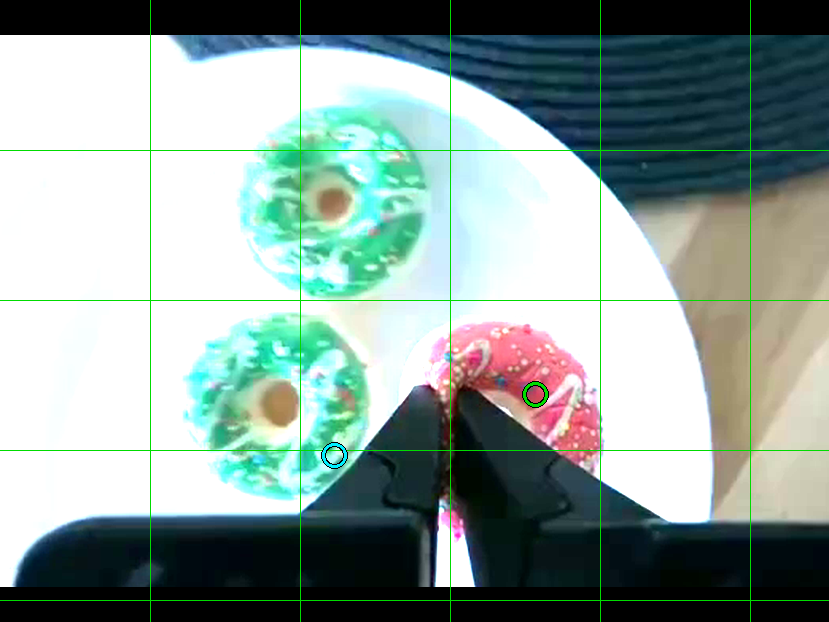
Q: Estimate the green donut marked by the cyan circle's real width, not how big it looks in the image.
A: 4.5cm
